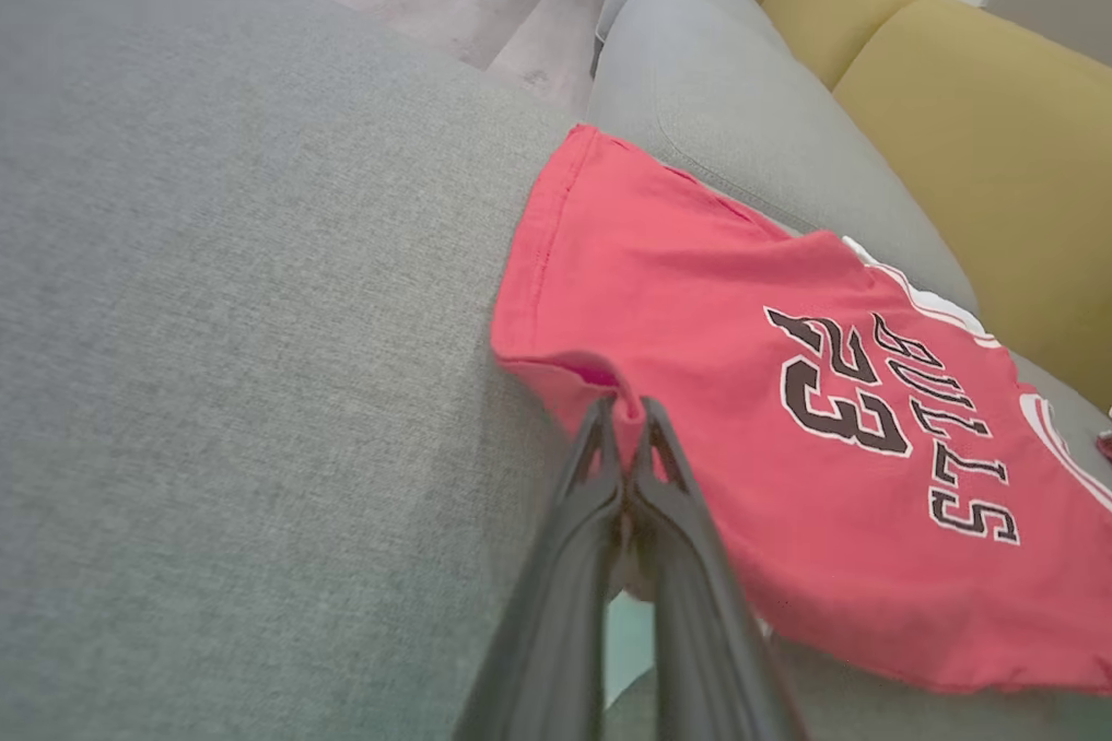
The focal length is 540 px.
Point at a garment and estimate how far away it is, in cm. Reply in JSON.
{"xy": [941, 556], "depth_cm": 23.3}
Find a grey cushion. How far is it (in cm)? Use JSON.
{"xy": [707, 97], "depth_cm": 69.4}
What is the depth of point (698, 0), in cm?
126.1
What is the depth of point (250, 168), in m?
0.20
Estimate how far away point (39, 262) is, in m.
0.14
